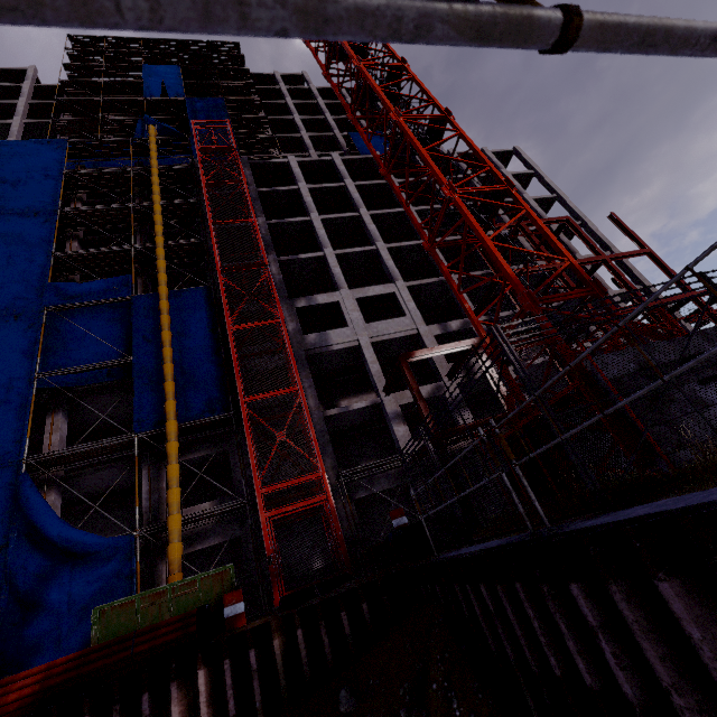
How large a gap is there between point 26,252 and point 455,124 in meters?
23.1

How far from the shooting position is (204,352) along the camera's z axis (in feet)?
58.8

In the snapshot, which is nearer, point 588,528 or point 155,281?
point 588,528

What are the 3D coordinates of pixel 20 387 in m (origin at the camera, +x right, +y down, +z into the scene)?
(-14.88, 1.26, 15.79)

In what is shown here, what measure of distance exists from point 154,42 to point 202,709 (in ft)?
210

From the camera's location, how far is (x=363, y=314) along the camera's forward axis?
2642 centimetres

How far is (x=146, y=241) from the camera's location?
23766 millimetres

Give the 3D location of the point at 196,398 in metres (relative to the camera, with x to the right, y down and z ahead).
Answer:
(-7.49, 1.84, 16.59)

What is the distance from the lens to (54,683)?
22.7ft

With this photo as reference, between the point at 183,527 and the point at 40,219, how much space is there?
20097 mm

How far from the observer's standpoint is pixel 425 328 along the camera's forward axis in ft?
75.2

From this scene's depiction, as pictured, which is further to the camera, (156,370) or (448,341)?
(448,341)

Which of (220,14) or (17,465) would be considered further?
(17,465)

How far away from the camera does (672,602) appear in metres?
2.44

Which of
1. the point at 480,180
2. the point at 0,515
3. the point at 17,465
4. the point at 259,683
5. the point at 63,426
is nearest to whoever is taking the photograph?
the point at 259,683

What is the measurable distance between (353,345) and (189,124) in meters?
31.4

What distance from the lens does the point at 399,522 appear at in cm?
1325

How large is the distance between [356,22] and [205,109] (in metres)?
48.6

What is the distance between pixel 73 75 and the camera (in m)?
40.4

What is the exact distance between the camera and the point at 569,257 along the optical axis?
10.9 meters

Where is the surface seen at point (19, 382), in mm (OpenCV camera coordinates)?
(-15022, 1068, 15891)

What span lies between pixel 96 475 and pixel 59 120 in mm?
36695

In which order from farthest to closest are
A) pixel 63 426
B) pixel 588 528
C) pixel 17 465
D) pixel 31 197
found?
1. pixel 31 197
2. pixel 63 426
3. pixel 17 465
4. pixel 588 528
